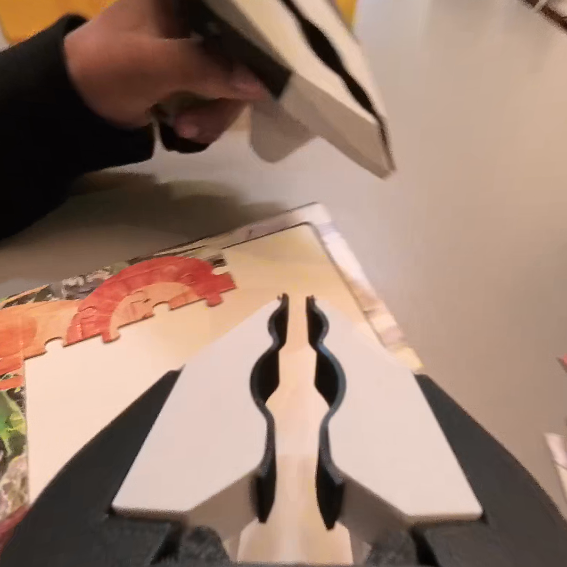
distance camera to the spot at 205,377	9.1 cm
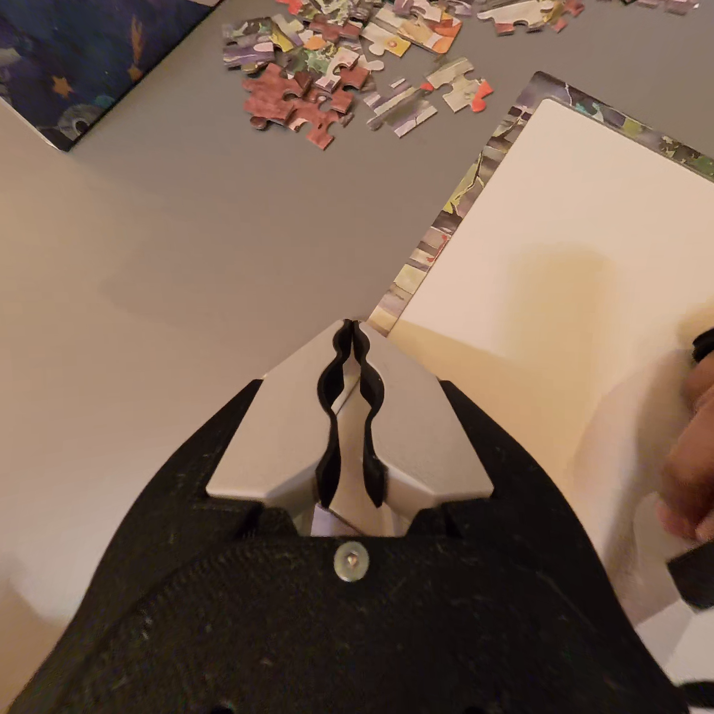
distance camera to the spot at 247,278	15.8 cm
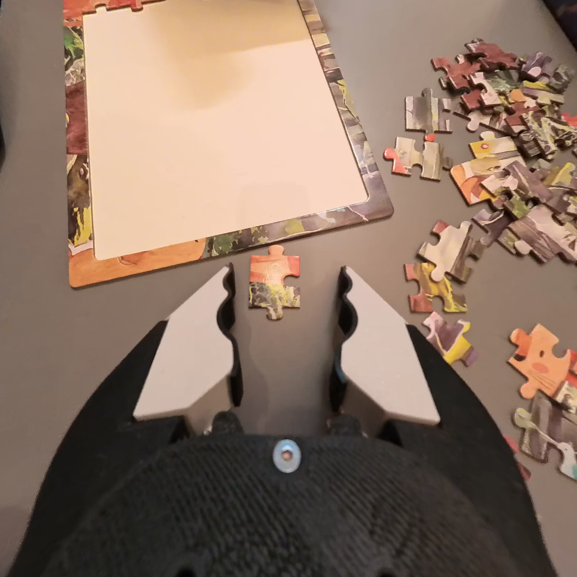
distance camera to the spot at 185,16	21.2 cm
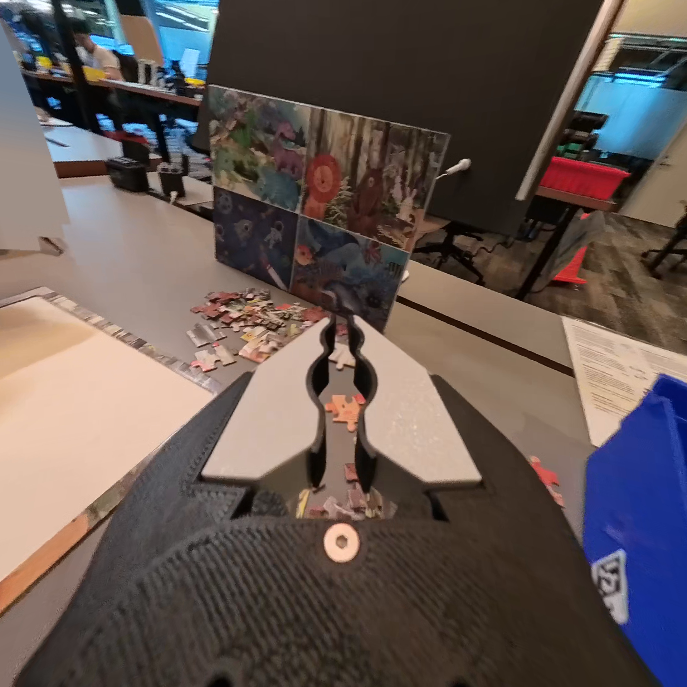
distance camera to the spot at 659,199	466.1 cm
